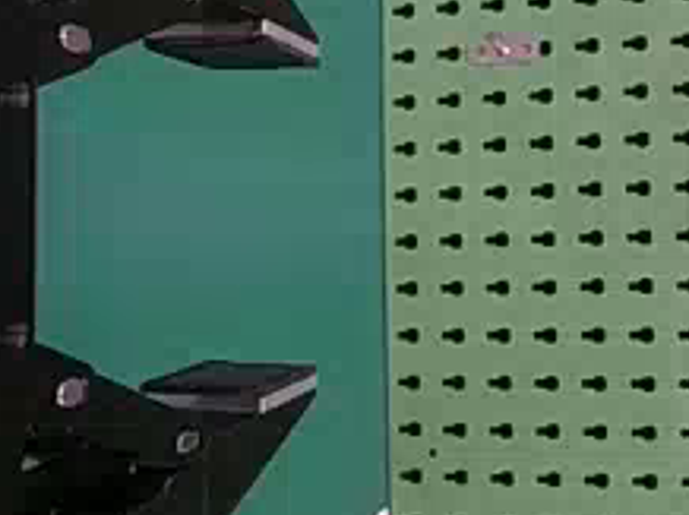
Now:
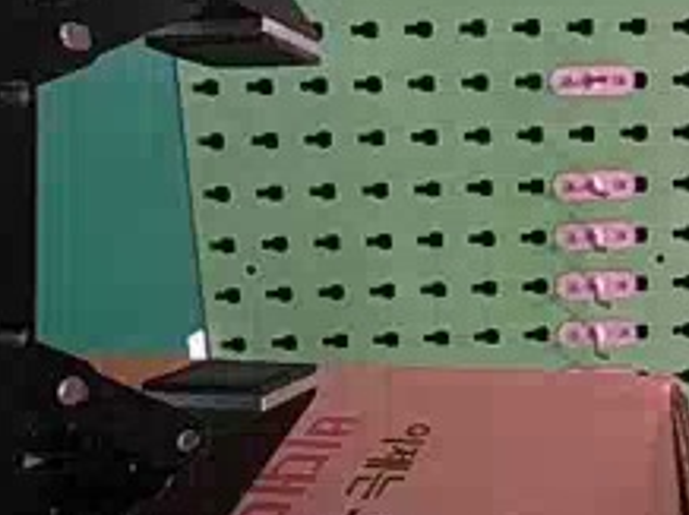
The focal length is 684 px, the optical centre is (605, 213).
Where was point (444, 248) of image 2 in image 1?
[607, 443]
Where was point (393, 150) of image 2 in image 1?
[564, 349]
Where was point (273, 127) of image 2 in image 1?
[461, 326]
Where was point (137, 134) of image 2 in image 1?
[345, 329]
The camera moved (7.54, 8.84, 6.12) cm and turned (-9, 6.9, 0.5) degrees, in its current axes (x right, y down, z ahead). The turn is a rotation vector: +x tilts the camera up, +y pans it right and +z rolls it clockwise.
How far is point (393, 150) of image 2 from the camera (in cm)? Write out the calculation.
Match in image 1: (564, 349)
Lens distortion: small
With the camera's turn undone = (564, 349) rotated by (9, -6.9, -0.5) degrees = (482, 242)
Parallax in y = 242 - 150 = 92 px
Pixels from centre = 242 - 213 = 29 px
Depth = (focal length * move down - pixels from centre * move ahead) / parallax = (684 * 8.84 - 29 * 6.12) / 92 = (6046.56 - 177.48) / 92 = 5869.08 / 92 = 63.8 cm
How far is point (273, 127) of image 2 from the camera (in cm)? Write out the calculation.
Match in image 1: (461, 326)
Lens distortion: small
With the camera's turn undone = (461, 326) rotated by (9, -6.9, -0.5) degrees = (375, 221)
Parallax in x = 375 - 273 = 102 px
Pixels from centre = 375 - 605 = -230 px
Depth = (focal length * move right - pixels from centre * move ahead) / parallax = (684 * 7.54 - (-230) * 6.12) / 102 = (5157.36 - (-1407.6)) / 102 = 6564.96 / 102 = 64.4 cm
